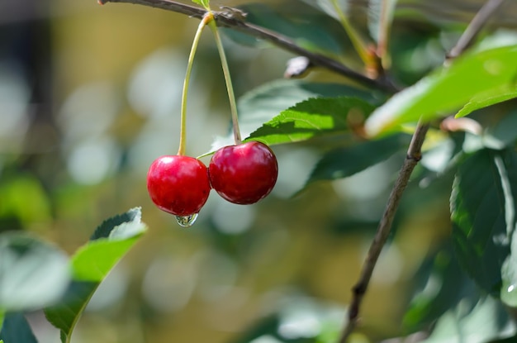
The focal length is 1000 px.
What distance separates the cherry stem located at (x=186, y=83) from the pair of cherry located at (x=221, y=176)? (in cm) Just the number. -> 3.0
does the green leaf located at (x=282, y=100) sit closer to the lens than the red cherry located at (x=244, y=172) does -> No.
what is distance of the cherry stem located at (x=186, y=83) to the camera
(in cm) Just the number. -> 29.6
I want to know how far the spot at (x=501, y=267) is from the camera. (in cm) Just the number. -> 29.8
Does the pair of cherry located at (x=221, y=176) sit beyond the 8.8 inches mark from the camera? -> Yes.
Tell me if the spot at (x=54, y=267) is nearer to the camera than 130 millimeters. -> No.
